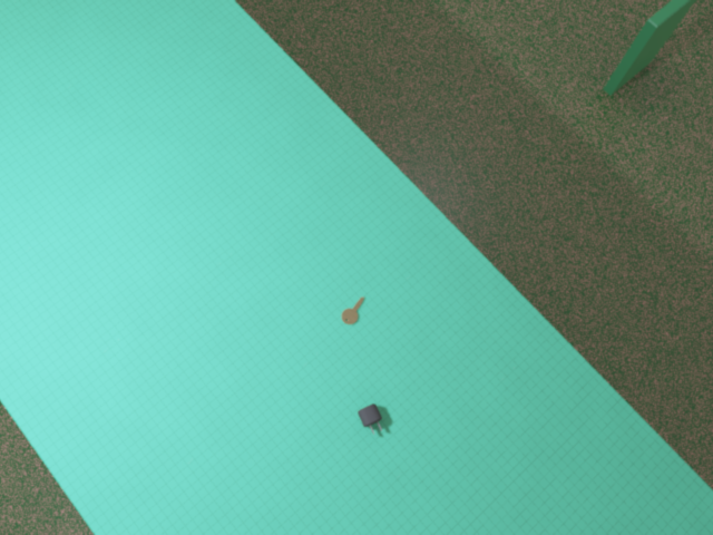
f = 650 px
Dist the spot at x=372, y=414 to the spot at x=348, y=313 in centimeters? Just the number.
17

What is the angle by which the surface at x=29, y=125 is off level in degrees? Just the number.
0

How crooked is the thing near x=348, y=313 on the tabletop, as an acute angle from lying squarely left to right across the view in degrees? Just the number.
72

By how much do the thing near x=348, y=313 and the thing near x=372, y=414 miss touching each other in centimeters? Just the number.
13

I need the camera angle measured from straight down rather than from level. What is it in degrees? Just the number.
19

